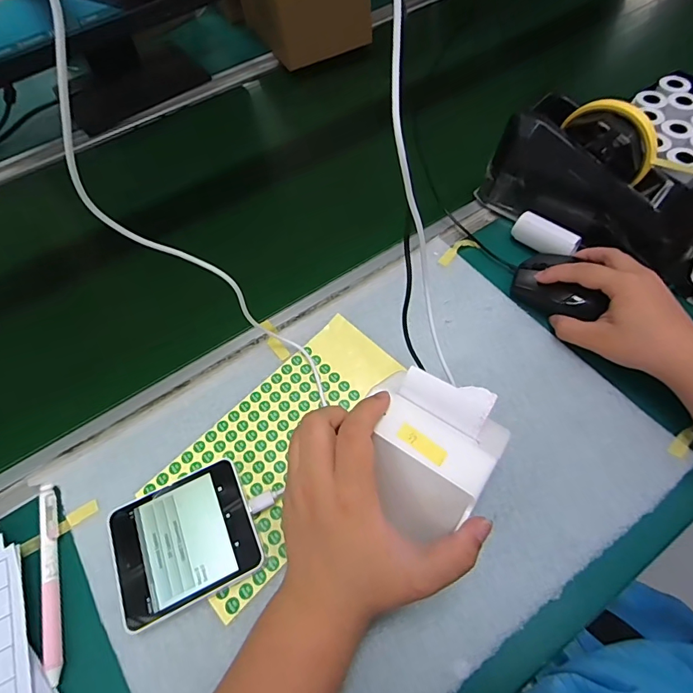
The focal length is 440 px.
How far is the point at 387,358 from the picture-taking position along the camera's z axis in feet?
1.273

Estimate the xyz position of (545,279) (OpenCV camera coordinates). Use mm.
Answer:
(179, -61, 392)

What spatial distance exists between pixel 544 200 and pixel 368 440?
33.6cm

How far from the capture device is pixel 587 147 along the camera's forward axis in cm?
39.2

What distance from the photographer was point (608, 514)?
0.320 m

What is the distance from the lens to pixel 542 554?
311mm

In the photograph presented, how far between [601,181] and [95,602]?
53.2cm

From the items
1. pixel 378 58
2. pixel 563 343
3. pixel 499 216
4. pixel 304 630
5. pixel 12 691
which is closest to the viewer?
pixel 304 630

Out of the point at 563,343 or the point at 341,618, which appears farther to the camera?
the point at 563,343

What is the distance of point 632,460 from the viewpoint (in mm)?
336

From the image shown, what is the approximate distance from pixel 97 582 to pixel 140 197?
68.2 centimetres

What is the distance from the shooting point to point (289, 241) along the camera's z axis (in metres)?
0.933

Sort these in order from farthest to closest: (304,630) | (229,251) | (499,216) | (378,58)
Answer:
(229,251) → (378,58) → (499,216) → (304,630)

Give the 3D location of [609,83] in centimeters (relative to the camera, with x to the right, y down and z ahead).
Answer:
(78.7, -79.0, 128.3)

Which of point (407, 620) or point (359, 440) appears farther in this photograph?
point (407, 620)

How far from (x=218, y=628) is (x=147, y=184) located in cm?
74.8

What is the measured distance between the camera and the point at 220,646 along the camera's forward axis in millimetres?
299

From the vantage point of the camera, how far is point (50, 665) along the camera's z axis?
29.8cm

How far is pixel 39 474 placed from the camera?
0.365 m

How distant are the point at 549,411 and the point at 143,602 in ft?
1.085

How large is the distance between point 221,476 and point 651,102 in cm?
56.9

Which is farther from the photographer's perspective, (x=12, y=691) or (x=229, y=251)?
(x=229, y=251)

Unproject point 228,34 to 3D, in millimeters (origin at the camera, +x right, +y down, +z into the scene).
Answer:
(-212, -561, 765)
